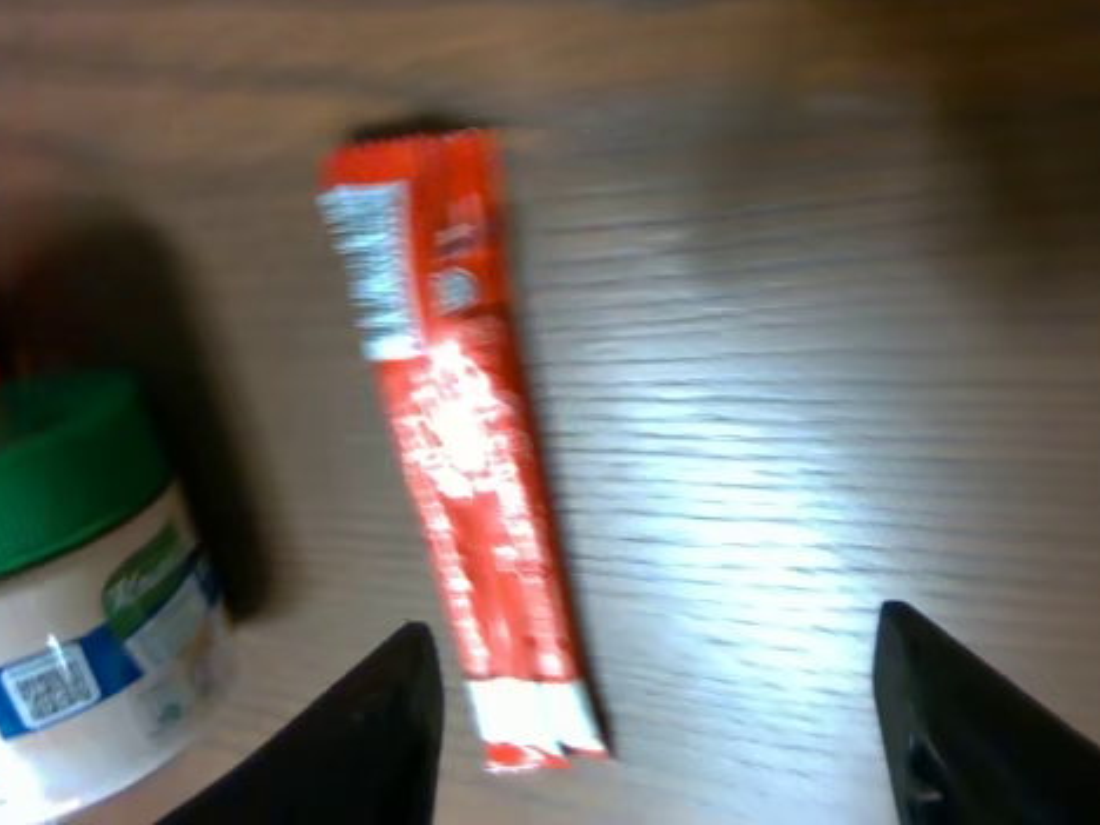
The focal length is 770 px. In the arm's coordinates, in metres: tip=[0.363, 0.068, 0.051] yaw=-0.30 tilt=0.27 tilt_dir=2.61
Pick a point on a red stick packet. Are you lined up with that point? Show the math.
Red stick packet: pixel (407, 200)
Where the gripper would land: (724, 463)
Error right in the image ≈ -0.057 m
Error up in the image ≈ 0.050 m
Image right, in the arm's axes = (cos(yaw), sin(yaw)) = (cos(-0.30), sin(-0.30)) = (0.955, -0.296)
Image up, in the arm's axes = (-sin(yaw), cos(yaw)) = (0.296, 0.955)
Move = error right · image right + error up · image up = -0.057 · (0.955, -0.296) + 0.050 · (0.296, 0.955) = (-0.040, 0.065) m
Target = tip + move = (0.363, 0.068) + (-0.040, 0.065) = (0.323, 0.133) m
Length of the move = √((-0.040)² + 0.065²) = 0.076 m
Lined up (within 0.02 m)? 0.076 ≥ 0.02, so no
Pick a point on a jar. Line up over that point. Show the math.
Jar: pixel (59, 609)
Where the gripper would land: (724, 463)
Error right in the image ≈ -0.125 m
Error up in the image ≈ -0.028 m
Image right, in the arm's axes = (cos(yaw), sin(yaw)) = (cos(-0.30), sin(-0.30)) = (0.955, -0.296)
Image up, in the arm's axes = (-sin(yaw), cos(yaw)) = (0.296, 0.955)
Move = error right · image right + error up · image up = -0.125 · (0.955, -0.296) + (-0.028) · (0.296, 0.955) = (-0.128, 0.010) m
Target = tip + move = (0.363, 0.068) + (-0.128, 0.010) = (0.235, 0.078) m
Length of the move = √((-0.128)² + 0.010²) = 0.128 m
Lined up before moving (within 0.02 m)? 0.128 ≥ 0.02, so no
